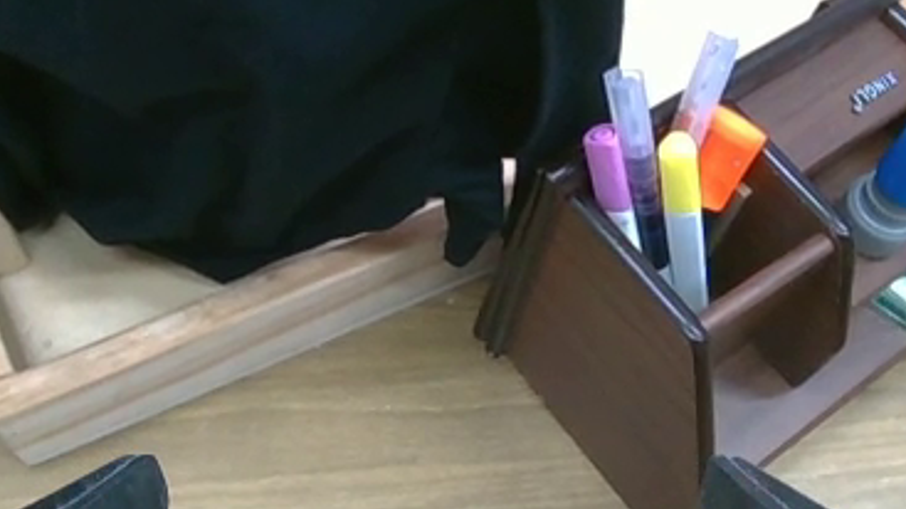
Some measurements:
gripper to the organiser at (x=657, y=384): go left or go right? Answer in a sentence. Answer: In this image, the organiser at (x=657, y=384) sits on the gripper's right.
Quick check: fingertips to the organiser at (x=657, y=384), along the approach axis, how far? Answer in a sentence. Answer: Along the tool axis, the organiser at (x=657, y=384) sits beyond the tool tip by 14.1 cm.
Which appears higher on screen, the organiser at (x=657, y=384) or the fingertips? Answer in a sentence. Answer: The organiser at (x=657, y=384) is higher in the photo.
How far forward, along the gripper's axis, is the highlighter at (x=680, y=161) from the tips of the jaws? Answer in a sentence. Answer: The approach-axis offset between the TCP and the highlighter at (x=680, y=161) is 17.9 cm.
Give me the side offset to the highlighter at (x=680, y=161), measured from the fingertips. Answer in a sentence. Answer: In the left-right direction, the highlighter at (x=680, y=161) is displaced from the claw by 7.7 cm to the right.
